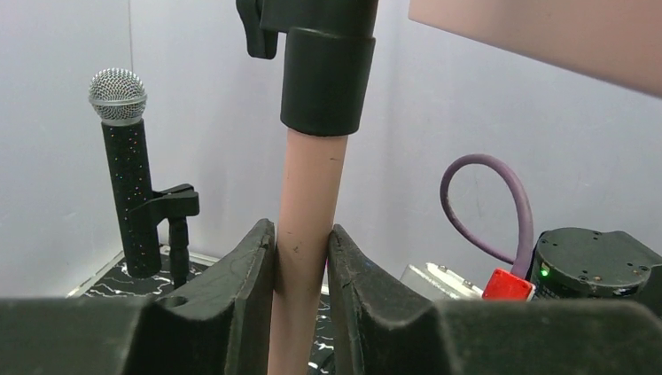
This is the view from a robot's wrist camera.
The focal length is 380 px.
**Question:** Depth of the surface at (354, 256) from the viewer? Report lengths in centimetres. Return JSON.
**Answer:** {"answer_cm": 10.6}

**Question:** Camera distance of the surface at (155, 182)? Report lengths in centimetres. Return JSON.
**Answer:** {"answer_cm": 68.3}

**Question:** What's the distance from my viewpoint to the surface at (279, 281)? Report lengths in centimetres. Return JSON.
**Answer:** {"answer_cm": 12.9}

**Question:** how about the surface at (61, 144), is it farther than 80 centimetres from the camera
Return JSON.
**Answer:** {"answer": false}

